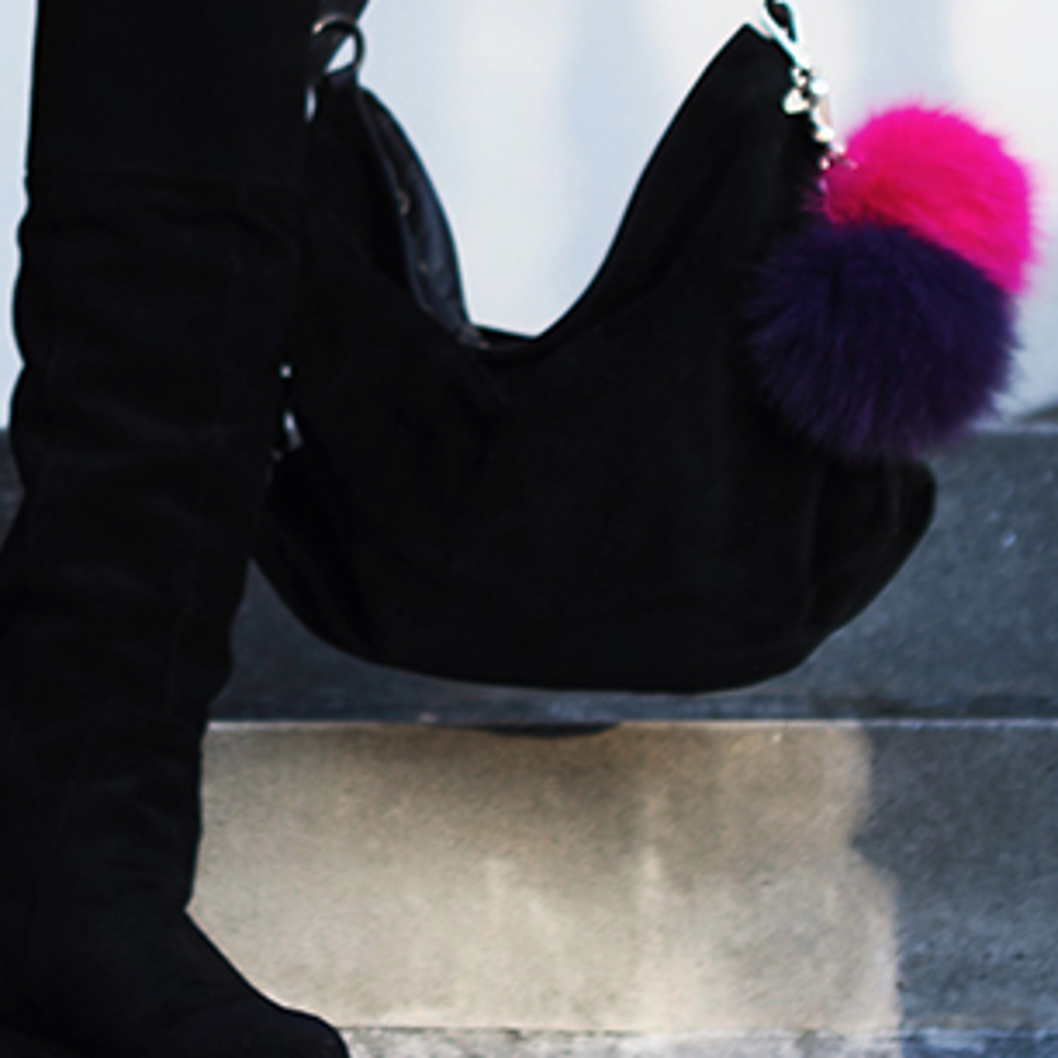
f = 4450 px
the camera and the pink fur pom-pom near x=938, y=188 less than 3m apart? yes
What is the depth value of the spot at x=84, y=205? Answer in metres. around 1.95m
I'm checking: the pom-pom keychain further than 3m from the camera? no
